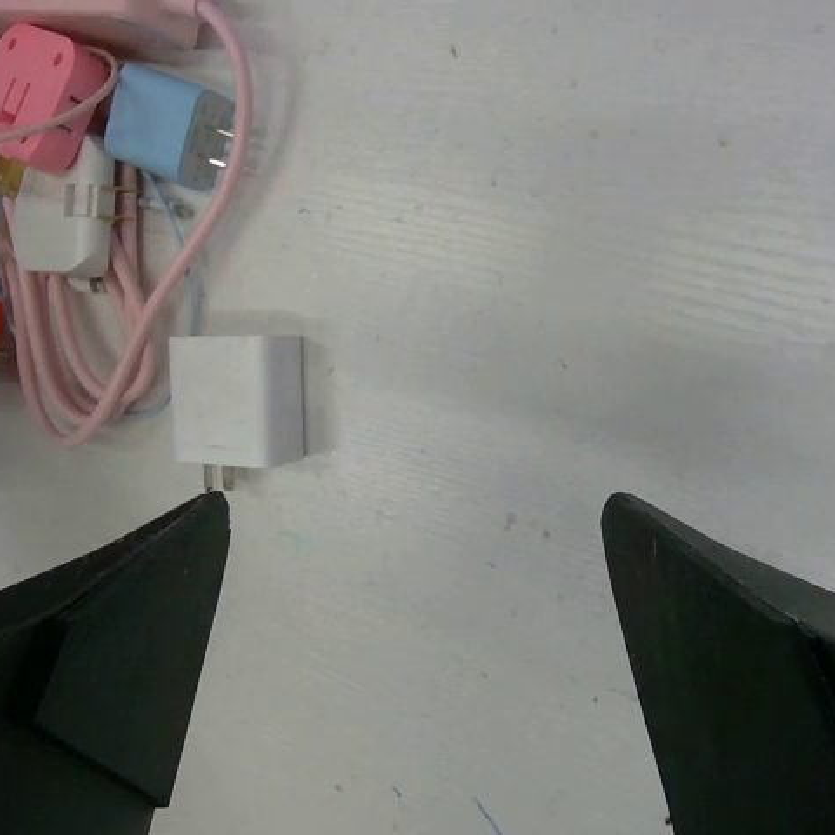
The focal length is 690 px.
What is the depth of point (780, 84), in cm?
22.2
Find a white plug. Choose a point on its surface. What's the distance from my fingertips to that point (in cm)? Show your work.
Where the fingertips would meet: pixel (414, 510), depth ≈ 14.9 cm
White plug: pixel (237, 400), depth ≈ 28.4 cm
Ahead = object depth − fingertip depth = 28.4 − 14.9 = 13.5 cm
Right of the fingertips ≈ -7.5 cm
Down from the fingertips ≈ -2.9 cm
Straight-line distance = √(ahead² + right² + down²) = √(13.5² + (-7.5)² + (-2.9)²) = 15.7 cm
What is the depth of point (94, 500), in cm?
36.6
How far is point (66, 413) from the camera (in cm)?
34.2
